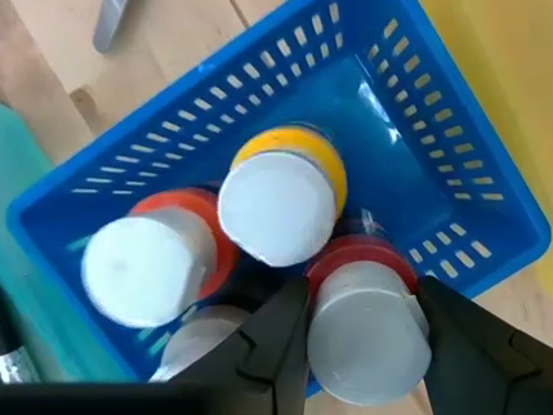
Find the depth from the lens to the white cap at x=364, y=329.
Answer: About 8.5 cm.
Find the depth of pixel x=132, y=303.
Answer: About 10.1 cm.
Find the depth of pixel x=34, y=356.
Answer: About 22.3 cm.
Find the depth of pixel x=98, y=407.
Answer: About 3.6 cm.
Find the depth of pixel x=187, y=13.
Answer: About 19.3 cm.
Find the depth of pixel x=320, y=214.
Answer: About 9.4 cm.
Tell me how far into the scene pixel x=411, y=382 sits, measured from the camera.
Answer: Around 8.4 cm.
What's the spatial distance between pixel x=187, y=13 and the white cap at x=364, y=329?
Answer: Straight line: 16.5 cm.
